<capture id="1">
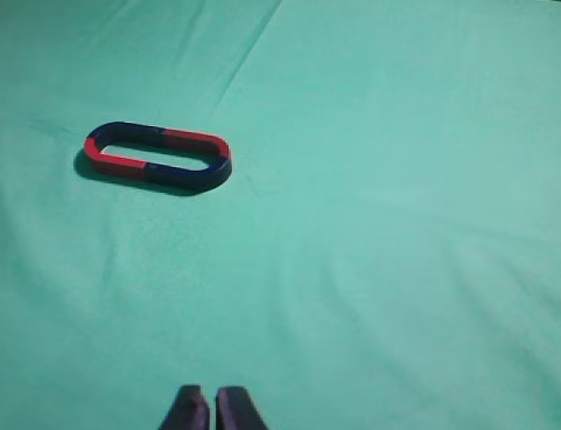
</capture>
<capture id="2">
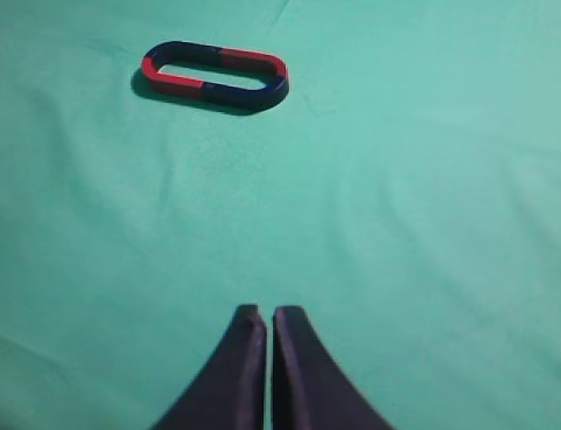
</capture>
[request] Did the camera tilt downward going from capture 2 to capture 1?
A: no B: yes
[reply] A
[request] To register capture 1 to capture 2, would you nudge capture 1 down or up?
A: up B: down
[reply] A
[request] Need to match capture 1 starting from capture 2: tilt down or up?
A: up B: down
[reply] A
